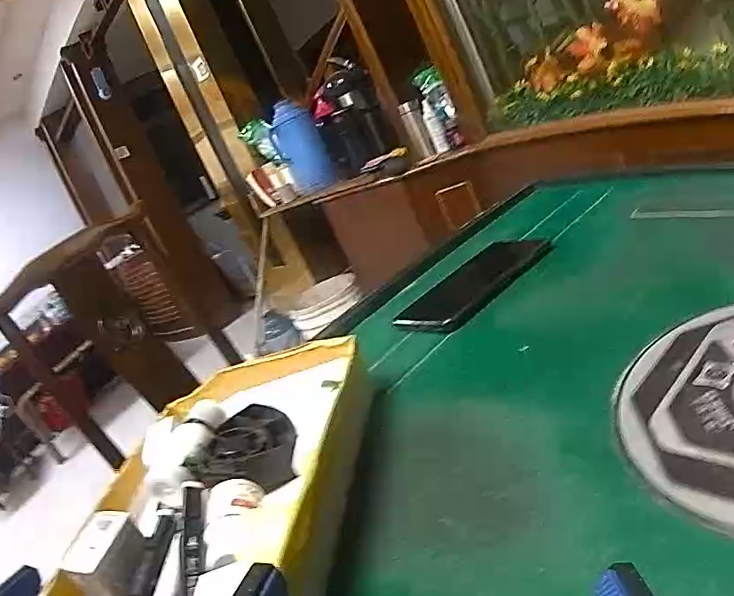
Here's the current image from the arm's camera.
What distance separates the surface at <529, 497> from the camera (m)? 0.236 metres
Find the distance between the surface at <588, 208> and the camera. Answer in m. 0.575 metres
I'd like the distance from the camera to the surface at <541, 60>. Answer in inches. 52.4 inches
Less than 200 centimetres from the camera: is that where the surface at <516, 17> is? yes
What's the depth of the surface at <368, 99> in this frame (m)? 1.855 metres
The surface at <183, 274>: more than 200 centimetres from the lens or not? yes
